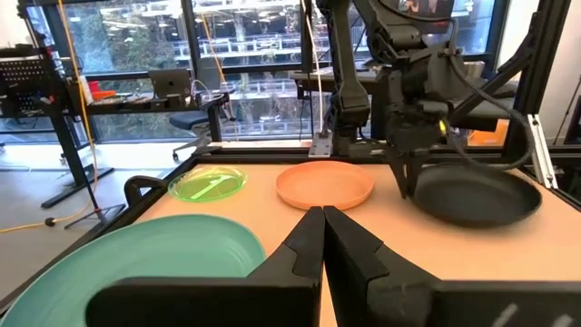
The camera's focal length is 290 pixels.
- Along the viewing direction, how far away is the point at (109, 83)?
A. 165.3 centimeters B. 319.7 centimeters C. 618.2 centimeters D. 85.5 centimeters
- B.
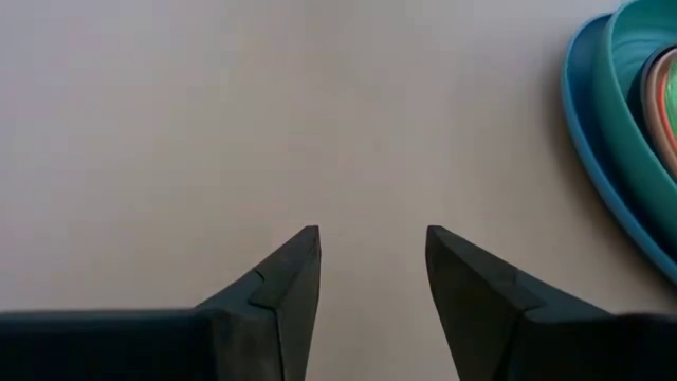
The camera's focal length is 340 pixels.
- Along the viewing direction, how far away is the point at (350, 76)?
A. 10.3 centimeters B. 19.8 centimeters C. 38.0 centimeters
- B.
